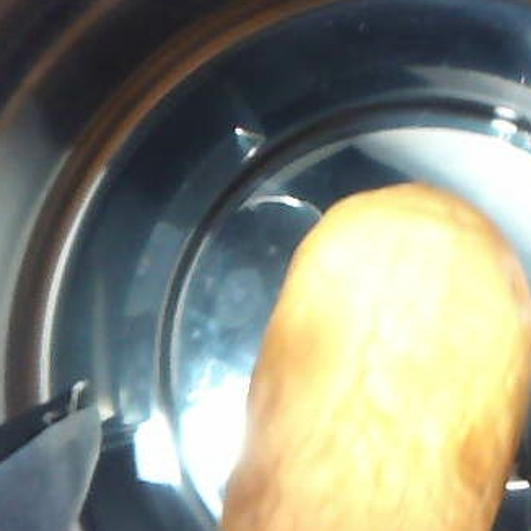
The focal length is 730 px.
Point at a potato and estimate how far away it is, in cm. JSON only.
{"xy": [390, 394], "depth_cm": 11.1}
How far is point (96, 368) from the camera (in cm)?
17.7
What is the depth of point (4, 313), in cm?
16.2
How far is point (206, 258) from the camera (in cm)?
19.0
